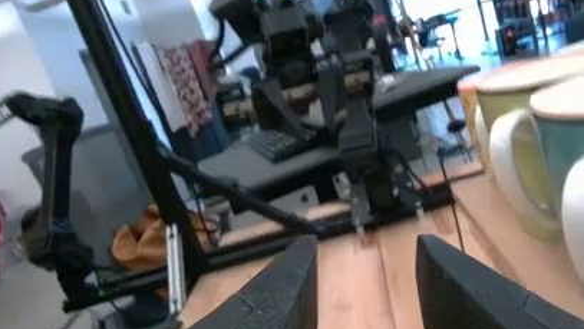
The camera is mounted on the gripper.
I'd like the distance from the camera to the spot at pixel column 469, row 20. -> About 4.65 metres from the camera.
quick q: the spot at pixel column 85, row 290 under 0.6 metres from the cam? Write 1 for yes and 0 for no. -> 0
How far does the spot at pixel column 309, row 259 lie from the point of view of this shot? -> The camera is 0.09 metres from the spot at pixel column 309, row 259.
